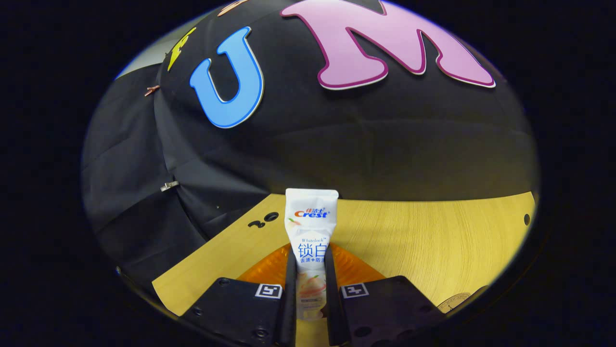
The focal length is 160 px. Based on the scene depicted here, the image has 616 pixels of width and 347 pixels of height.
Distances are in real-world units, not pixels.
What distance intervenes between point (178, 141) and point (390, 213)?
2.707 feet

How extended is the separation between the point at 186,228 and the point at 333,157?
3.182 feet

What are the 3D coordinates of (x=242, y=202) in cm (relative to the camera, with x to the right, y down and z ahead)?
(-28.4, 11.7, 66.3)

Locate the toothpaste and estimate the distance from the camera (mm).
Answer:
[310,231], 114 mm

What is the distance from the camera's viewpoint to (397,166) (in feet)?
0.96

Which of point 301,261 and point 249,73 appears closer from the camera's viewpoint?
point 301,261

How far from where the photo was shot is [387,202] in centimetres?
36.6

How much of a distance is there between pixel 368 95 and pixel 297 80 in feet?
0.44

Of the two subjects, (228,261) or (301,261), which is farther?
(228,261)

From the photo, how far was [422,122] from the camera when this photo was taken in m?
0.20

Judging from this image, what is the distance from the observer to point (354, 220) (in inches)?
13.67

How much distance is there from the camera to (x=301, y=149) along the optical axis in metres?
0.37

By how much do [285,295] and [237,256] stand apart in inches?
12.45

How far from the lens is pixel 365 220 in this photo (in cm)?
33.2

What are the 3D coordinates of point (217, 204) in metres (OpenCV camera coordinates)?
(-0.461, 0.149, 0.716)

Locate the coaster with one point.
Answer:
[455,300]

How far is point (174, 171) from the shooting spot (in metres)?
0.62

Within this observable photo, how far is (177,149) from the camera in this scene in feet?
1.72

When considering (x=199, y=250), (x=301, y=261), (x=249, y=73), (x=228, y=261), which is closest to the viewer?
(x=301, y=261)
